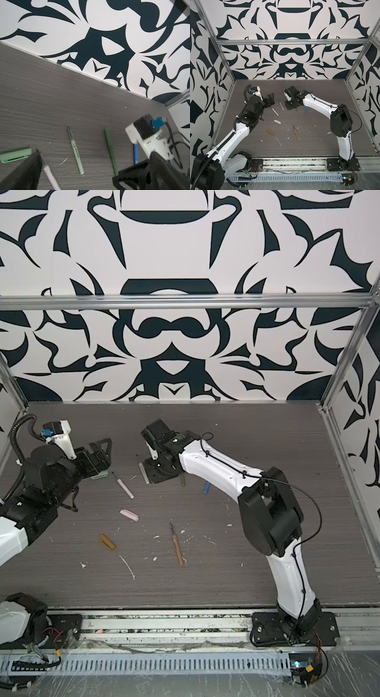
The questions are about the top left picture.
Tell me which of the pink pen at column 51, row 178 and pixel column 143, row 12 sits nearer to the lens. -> pink pen at column 51, row 178
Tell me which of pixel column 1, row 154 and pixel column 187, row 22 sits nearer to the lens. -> pixel column 1, row 154
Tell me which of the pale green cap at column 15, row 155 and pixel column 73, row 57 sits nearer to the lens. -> pale green cap at column 15, row 155
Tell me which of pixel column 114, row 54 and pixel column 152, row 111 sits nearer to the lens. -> pixel column 114, row 54
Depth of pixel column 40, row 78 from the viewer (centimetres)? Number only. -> 41.1
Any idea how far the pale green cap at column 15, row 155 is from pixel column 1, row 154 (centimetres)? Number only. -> 2.9
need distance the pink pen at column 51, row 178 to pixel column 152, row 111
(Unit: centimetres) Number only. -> 59.6
